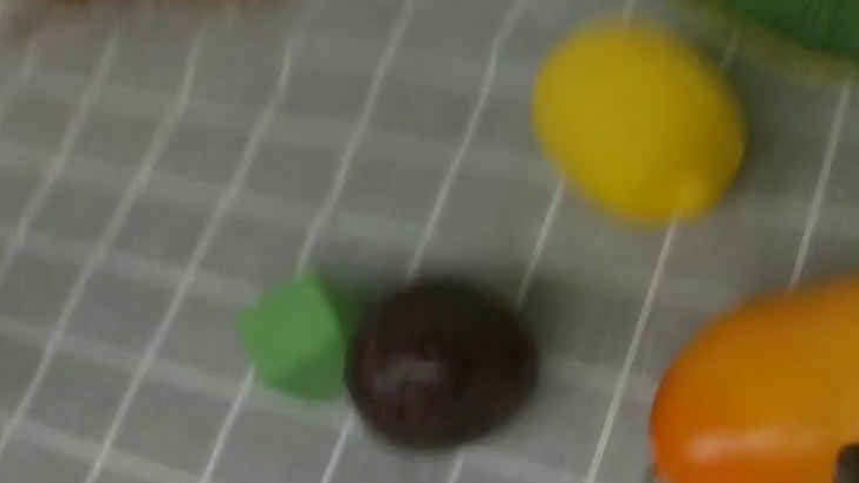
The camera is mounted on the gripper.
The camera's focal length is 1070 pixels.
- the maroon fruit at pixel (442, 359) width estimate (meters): 0.06
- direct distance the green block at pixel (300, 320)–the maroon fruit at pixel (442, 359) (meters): 0.07
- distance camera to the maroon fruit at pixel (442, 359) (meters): 0.33
